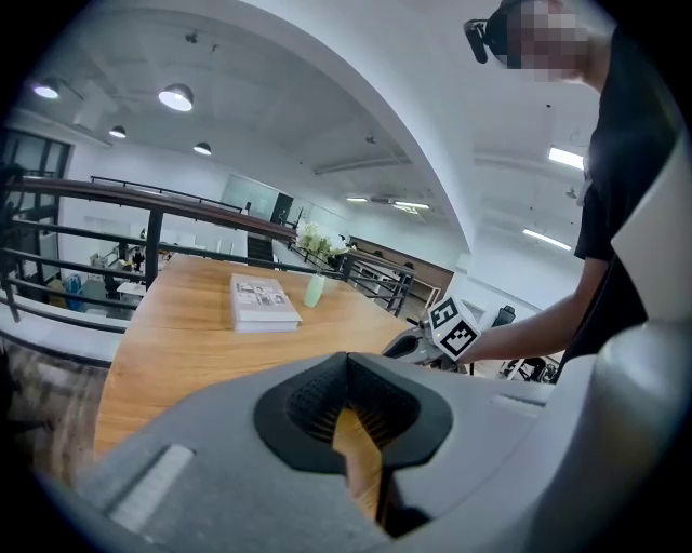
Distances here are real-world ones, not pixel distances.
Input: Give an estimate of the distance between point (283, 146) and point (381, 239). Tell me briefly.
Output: Around 4.65m, point to point.
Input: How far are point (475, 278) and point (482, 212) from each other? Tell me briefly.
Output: 1.94m
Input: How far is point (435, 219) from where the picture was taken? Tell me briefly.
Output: Roughly 4.97m from the viewpoint.
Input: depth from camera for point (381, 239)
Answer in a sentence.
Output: It's 5.99m away.
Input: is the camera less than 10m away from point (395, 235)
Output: yes
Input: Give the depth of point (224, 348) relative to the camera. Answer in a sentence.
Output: Its depth is about 0.27m.
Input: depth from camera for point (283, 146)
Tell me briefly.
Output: 4.23m.
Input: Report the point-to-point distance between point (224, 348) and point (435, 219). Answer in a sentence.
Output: It's about 6.09m.
